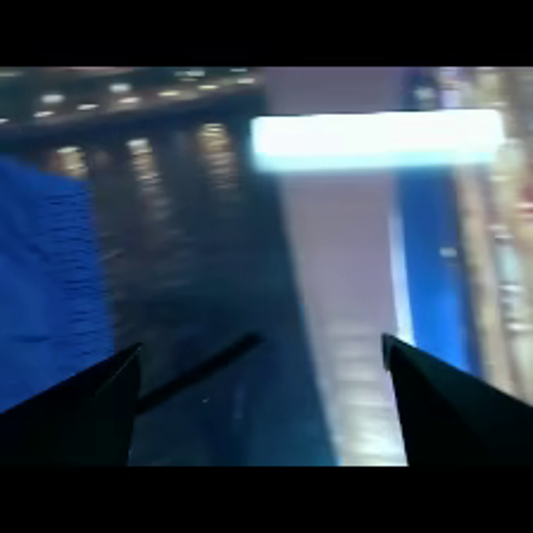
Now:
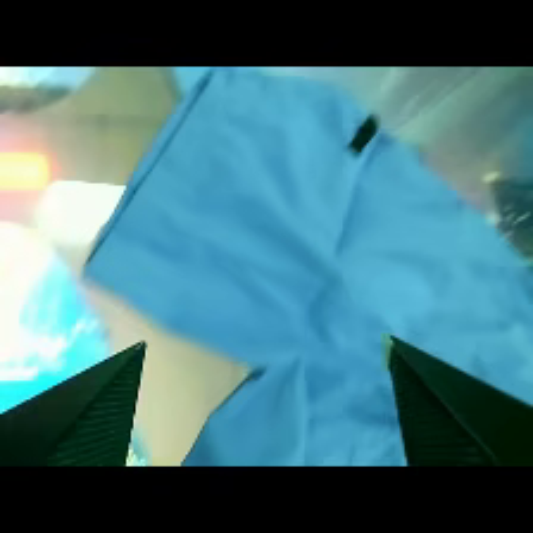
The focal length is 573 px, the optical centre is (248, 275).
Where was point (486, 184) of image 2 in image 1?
out of view
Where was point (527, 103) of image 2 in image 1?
out of view
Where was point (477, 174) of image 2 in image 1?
out of view
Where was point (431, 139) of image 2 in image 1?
out of view
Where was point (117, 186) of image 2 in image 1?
out of view
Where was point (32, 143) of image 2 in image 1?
out of view
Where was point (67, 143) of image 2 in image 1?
out of view
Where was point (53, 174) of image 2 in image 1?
out of view
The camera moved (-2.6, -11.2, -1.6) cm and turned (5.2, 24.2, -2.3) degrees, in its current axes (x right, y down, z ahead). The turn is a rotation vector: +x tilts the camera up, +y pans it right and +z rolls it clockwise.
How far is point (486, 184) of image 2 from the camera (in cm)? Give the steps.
Same point in image 1: out of view, so can't triangulate
Depth by eye ≈ 62.8 cm
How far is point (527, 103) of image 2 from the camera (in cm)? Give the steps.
Same point in image 1: out of view, so can't triangulate
Depth by eye ≈ 67.8 cm
